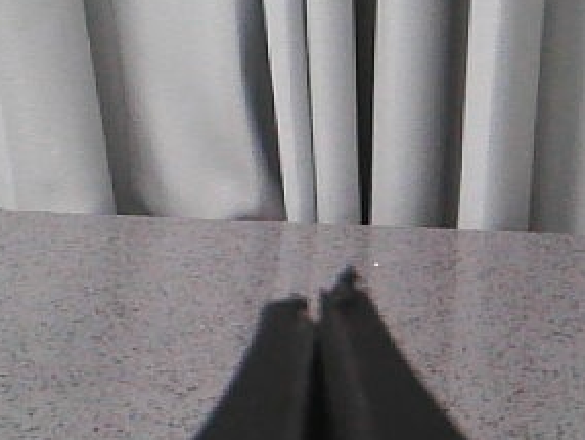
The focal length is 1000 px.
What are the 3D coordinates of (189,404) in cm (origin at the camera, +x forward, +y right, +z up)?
(44.4, -4.4, -7.8)

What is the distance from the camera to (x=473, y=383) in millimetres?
466

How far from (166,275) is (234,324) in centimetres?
7.3

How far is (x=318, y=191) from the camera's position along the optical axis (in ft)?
2.200

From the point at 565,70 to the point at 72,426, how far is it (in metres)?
0.393

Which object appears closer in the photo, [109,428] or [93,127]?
[109,428]

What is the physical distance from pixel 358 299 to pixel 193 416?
1.102 ft

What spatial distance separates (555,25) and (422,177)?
0.132 meters

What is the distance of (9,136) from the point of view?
0.655 metres

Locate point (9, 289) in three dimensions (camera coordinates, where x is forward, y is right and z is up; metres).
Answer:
(0.553, -0.152, -0.036)

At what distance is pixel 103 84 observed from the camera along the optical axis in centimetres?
66.9

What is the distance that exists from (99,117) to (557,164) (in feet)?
1.014

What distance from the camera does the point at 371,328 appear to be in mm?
103

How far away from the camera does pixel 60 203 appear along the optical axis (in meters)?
0.671

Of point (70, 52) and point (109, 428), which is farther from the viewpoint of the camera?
point (70, 52)

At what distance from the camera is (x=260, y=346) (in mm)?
100

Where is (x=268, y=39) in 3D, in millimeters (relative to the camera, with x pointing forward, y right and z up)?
(643, -16, 117)

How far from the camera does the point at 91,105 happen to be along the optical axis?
0.660 metres

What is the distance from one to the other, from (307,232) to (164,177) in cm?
11.8

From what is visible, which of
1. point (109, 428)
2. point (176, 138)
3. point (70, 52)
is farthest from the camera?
point (176, 138)

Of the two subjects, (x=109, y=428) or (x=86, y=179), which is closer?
(x=109, y=428)

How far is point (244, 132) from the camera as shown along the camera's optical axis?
0.677 meters

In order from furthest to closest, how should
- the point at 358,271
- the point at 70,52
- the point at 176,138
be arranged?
the point at 176,138
the point at 70,52
the point at 358,271
